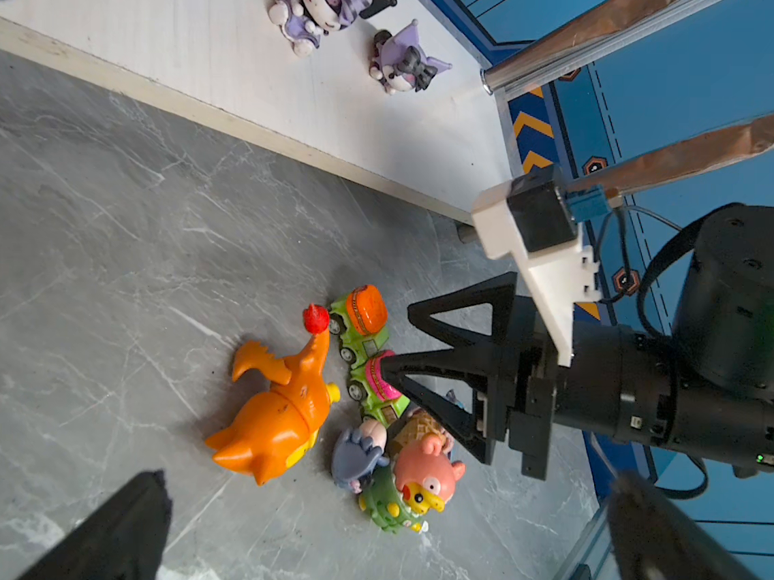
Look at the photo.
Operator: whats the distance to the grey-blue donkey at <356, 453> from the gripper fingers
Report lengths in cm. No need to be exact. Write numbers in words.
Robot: Twenty centimetres.
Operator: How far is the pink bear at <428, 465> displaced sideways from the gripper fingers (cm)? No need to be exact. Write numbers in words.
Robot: Three centimetres to the right.
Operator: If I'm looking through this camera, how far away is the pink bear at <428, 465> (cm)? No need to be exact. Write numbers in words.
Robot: Twenty-nine centimetres.
